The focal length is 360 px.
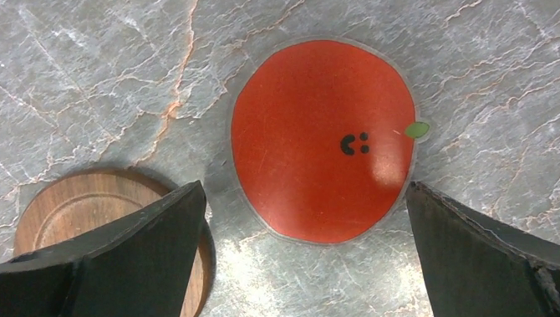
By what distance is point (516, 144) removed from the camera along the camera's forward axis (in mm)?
140

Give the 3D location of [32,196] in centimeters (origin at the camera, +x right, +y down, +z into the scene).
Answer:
(-11.3, 1.7, 17.5)

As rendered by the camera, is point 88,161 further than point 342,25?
Yes

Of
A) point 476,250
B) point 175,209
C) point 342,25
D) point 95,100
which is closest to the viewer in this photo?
point 476,250

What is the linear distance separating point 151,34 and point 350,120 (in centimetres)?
9.0

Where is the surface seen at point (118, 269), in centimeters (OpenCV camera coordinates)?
(-3.7, 2.6, 8.7)

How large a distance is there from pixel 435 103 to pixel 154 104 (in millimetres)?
118

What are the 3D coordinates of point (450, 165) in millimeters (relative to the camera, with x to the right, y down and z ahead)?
(71, 3, 146)

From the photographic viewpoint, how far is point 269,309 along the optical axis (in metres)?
0.170

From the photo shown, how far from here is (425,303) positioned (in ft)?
0.522

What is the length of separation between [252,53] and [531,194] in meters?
0.130

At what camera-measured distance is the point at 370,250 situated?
158 mm

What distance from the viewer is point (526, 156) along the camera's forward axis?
0.141 m

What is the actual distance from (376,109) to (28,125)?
0.499 feet

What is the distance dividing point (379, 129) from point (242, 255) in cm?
8.2

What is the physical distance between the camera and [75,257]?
0.078 meters

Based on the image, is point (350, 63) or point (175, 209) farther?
point (350, 63)

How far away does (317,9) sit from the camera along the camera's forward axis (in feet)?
0.463

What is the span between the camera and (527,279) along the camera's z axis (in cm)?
6.5

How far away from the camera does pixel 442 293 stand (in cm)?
11.0

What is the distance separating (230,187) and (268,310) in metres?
0.061

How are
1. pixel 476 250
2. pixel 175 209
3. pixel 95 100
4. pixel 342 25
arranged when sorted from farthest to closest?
1. pixel 95 100
2. pixel 342 25
3. pixel 175 209
4. pixel 476 250

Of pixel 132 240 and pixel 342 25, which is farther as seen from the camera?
pixel 342 25
